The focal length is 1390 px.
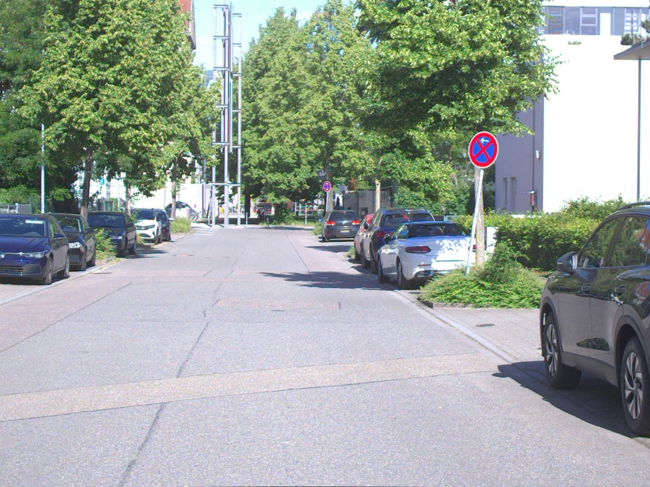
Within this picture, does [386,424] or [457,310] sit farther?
[457,310]

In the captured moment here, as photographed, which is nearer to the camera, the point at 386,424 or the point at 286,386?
the point at 386,424

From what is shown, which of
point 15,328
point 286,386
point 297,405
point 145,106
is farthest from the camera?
point 145,106

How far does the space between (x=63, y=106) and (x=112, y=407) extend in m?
28.5

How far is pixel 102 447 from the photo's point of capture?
9.21 metres

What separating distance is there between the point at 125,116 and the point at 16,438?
2900 centimetres

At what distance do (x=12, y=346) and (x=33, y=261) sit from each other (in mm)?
12250

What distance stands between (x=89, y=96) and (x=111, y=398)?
1104 inches

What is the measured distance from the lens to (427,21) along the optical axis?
2279 centimetres

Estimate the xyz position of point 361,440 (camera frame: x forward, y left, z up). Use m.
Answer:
(9.62, -0.25, -1.35)

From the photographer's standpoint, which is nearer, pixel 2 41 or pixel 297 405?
pixel 297 405

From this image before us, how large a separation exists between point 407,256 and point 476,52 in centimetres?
708

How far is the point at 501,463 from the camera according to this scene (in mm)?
8807

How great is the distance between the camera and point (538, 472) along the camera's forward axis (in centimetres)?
852

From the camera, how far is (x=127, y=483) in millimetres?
8029

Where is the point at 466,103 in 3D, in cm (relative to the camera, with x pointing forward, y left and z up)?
(2382, -243, 238)

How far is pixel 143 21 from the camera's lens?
38.6 meters

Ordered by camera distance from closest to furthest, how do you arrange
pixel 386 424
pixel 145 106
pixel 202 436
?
pixel 202 436
pixel 386 424
pixel 145 106

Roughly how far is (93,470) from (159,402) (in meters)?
2.94

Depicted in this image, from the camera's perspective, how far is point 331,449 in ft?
30.4

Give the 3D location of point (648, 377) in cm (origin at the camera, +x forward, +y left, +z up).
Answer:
(988, -229, -94)

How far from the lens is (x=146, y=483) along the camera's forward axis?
26.0 ft

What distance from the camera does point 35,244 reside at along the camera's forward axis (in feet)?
93.9
